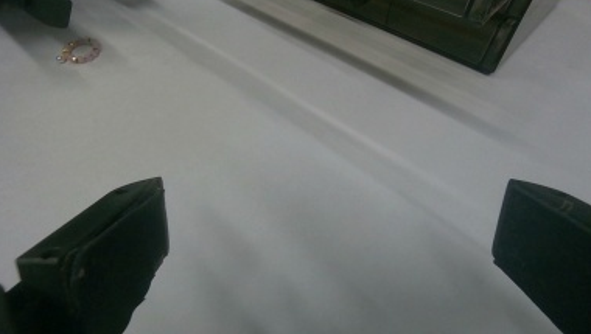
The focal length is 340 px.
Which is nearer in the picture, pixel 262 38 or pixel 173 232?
pixel 173 232

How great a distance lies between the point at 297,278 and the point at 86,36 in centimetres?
24.0

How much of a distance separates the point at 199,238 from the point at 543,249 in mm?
122

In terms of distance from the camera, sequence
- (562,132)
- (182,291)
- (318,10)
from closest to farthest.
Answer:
(182,291) < (562,132) < (318,10)

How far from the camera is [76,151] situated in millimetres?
179

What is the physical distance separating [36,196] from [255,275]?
116 mm

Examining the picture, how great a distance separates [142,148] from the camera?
0.593ft

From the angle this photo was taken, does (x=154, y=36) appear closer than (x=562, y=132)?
No

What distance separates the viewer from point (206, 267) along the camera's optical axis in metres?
0.139

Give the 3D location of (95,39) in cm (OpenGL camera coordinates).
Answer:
(-14.7, 9.4, -24.8)

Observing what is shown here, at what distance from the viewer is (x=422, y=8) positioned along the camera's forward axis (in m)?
0.223

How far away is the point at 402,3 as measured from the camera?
0.232 metres

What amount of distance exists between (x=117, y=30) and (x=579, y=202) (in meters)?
0.290

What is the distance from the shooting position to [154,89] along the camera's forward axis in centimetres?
21.1

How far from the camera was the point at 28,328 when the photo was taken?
2.06 inches

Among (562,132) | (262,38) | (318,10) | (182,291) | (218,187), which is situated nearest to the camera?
(182,291)

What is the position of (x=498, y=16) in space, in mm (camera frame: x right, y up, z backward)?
(117, 87, -195)

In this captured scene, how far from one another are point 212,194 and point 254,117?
56 mm

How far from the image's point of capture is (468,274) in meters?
0.136

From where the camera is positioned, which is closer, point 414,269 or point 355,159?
point 414,269

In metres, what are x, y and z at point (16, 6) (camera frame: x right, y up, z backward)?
(-0.231, 0.132, -0.280)

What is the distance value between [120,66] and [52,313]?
0.211 meters

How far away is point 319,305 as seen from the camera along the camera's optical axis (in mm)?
129
